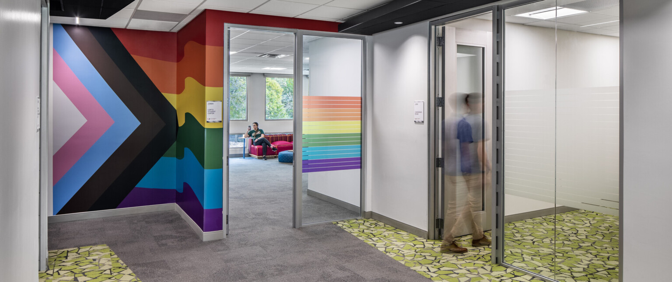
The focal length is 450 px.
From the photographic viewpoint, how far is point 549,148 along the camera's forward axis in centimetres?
354

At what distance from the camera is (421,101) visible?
15.6ft

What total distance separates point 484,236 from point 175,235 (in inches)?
132

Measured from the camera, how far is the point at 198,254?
434 cm

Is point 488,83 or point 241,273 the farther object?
point 488,83

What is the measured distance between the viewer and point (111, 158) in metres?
5.79

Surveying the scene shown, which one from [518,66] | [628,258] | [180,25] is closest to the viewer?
[628,258]

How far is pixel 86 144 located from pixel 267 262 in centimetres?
313

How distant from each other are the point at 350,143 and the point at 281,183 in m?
3.26

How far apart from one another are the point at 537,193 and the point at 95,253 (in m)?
4.13

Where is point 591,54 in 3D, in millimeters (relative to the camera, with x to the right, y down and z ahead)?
(1828, -619, 3186)

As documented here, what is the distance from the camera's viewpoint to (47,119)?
3846 millimetres

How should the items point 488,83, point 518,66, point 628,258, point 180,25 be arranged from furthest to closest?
1. point 180,25
2. point 488,83
3. point 518,66
4. point 628,258

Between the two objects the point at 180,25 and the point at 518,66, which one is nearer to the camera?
the point at 518,66

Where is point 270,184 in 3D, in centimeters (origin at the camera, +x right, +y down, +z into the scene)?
(-123, 82, 840)

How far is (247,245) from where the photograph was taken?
4.61 meters

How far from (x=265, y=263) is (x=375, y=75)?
2.68m

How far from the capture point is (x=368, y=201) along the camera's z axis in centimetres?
567

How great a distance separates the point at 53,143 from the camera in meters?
5.43

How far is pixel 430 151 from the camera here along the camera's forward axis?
4699 millimetres

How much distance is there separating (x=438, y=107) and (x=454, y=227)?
1243mm

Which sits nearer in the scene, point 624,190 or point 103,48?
point 624,190

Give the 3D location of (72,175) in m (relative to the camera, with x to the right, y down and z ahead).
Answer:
(-3.29, 0.43, 5.57)
